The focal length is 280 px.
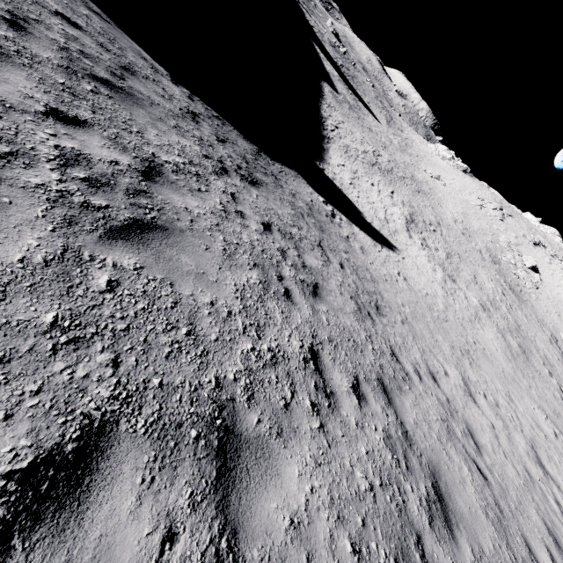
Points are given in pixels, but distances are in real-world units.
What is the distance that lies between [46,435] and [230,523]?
1.38 metres

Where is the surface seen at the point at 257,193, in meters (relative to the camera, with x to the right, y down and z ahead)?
(-0.71, -2.57, 8.26)

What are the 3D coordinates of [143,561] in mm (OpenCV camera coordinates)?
(-778, 1582, 1590)

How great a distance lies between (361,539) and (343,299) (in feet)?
17.5

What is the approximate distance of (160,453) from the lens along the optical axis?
200cm

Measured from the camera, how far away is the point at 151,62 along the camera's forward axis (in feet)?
28.7

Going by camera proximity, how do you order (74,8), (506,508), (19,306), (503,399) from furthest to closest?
(503,399), (74,8), (506,508), (19,306)

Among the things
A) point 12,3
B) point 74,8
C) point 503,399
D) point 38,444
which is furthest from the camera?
point 503,399

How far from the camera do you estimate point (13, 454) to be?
1476 millimetres

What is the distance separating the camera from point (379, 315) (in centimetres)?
931

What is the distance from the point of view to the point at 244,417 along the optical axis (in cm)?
272

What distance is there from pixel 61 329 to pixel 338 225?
14.5 meters

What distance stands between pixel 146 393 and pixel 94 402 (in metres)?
0.36

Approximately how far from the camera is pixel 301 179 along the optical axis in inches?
635

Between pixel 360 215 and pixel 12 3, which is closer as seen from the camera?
pixel 12 3

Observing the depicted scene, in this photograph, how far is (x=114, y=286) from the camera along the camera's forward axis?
2.58 metres

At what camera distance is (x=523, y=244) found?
47.7 m

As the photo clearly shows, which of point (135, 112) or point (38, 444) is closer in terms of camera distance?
point (38, 444)

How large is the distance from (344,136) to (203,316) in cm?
3351

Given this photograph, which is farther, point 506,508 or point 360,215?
point 360,215

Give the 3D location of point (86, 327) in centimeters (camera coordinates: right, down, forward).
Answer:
(-149, 35, 216)

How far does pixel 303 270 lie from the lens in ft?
22.2

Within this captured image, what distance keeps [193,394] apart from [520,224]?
6906 centimetres
